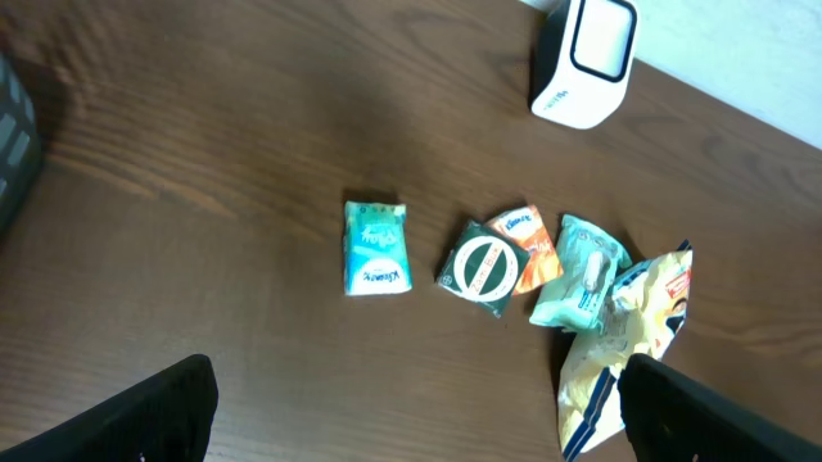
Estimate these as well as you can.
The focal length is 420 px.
Which way should I jog the tool to line it up with the green ointment box near (483, 268), left or right? Tell me briefly.
Right, that's it.
Would moving the gripper 4 inches in its pointing direction leave it still before the green ointment box near (483, 268)? (yes/no)
Yes
How far do the fingertips need to slide left or right to match up with the snack bag near (518, 223)? A rough figure will do. Tell me briefly.
4 inches to the right, approximately.
How far forward is the snack bag near (518, 223), measured from the fingertips along where the gripper points? A rough figure will do. Tell me briefly.
11 inches ahead.
